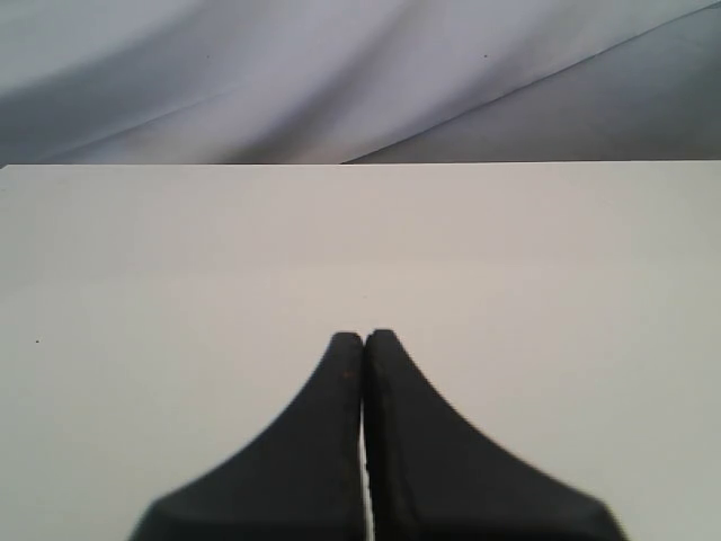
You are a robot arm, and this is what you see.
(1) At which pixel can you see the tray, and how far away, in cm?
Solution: Tray not found
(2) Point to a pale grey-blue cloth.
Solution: (281,79)
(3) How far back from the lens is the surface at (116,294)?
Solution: 46 cm
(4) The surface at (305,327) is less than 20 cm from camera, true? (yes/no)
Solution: No
